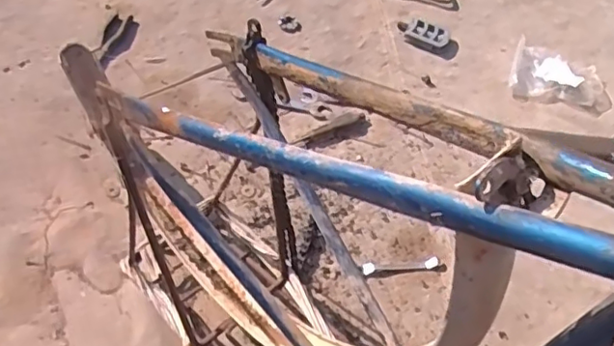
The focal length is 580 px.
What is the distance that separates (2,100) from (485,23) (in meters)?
0.956

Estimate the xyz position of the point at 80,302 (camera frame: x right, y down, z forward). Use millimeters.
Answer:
(-317, 182, 822)

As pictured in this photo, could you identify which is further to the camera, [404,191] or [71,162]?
[71,162]

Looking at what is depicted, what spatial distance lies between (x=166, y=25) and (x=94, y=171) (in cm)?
36.2

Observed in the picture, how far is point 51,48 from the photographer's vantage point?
1.054m

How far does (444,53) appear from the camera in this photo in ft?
3.821

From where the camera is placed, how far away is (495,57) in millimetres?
1173

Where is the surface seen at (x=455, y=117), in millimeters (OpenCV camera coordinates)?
(90, -34, 351)

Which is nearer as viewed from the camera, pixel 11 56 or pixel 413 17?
pixel 11 56

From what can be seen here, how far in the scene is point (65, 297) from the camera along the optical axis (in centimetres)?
82.4

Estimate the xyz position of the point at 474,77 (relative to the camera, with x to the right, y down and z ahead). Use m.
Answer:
(0.331, -0.188, 1.138)

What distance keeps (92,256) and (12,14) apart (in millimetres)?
579

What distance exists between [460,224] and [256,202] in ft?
2.254

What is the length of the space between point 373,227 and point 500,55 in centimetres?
49.8

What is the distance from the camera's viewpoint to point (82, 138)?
974 millimetres

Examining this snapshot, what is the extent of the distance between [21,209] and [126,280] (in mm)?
205

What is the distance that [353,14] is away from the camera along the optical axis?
1.197m

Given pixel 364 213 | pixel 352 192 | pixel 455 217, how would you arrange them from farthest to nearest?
1. pixel 364 213
2. pixel 352 192
3. pixel 455 217

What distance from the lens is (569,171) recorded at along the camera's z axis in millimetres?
294

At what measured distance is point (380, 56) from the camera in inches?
45.18

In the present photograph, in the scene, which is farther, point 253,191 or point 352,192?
point 253,191

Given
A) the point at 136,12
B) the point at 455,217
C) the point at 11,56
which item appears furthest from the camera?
the point at 136,12

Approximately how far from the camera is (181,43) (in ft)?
3.633
